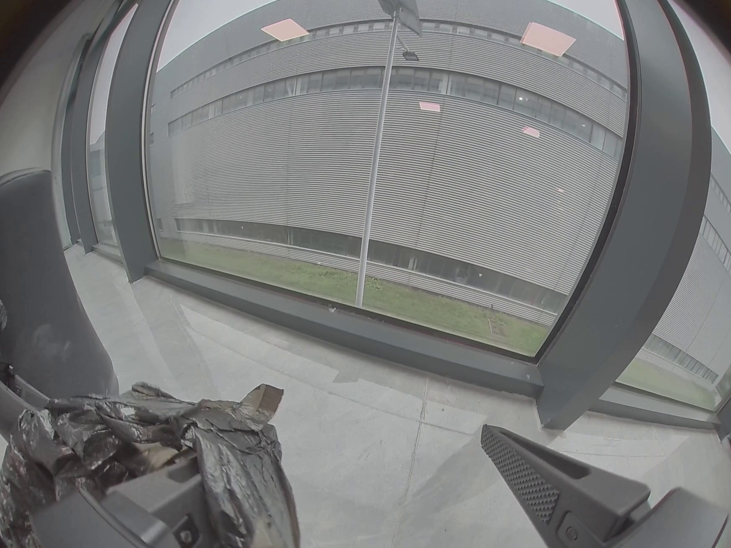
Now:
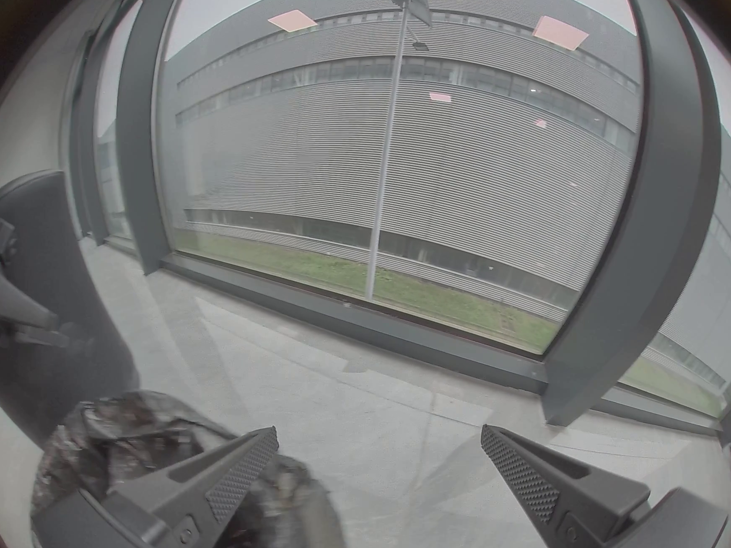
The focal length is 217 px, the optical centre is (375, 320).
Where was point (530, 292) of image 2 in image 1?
[519, 298]
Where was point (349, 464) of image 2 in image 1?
[334, 477]
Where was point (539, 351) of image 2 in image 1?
[532, 354]
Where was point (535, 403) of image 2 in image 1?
[529, 407]
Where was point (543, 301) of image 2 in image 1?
[532, 305]
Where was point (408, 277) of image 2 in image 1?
[397, 285]
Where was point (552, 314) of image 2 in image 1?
[542, 318]
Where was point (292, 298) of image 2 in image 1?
[279, 306]
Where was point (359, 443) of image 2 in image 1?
[344, 455]
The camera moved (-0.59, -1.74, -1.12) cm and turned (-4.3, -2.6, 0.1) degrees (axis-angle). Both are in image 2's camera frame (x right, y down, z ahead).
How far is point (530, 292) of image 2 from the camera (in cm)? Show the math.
Same point in image 1: (519, 298)
Lens distortion: too large to triangulate
Depth by eye ≈ 40.3 cm
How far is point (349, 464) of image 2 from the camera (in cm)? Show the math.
Same point in image 1: (334, 477)
Lens distortion: too large to triangulate
Depth by eye ≈ 29.6 cm
